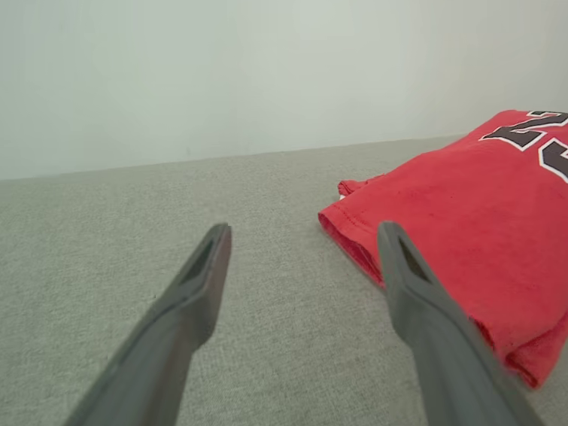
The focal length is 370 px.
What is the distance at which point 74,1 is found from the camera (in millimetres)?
461

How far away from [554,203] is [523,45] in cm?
61.9

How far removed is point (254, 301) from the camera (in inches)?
8.51

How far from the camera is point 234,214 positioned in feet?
0.96

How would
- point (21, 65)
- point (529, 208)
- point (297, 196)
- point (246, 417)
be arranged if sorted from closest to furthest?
point (246, 417)
point (529, 208)
point (297, 196)
point (21, 65)

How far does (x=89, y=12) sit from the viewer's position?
471 mm

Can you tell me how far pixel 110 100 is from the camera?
0.53 meters

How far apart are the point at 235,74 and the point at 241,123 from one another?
78mm

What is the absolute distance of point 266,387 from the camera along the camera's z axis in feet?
0.57

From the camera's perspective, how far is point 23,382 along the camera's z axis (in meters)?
0.17

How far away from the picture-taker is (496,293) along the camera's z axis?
0.672ft

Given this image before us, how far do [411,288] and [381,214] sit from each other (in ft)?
0.58

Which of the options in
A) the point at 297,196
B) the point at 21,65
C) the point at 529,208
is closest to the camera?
the point at 529,208

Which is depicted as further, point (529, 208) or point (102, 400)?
point (529, 208)

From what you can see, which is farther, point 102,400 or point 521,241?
point 521,241

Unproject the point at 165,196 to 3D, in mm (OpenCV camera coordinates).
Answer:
(-101, -14, 318)

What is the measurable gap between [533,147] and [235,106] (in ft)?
1.44

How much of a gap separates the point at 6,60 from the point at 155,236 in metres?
0.40

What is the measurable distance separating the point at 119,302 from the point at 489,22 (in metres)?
0.75

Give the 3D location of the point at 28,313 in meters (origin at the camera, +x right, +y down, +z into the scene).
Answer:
(-0.139, 0.055, 0.206)

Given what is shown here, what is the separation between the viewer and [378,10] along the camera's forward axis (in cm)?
57.9

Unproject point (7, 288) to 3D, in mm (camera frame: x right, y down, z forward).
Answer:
(-162, 45, 221)

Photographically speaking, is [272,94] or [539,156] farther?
[272,94]
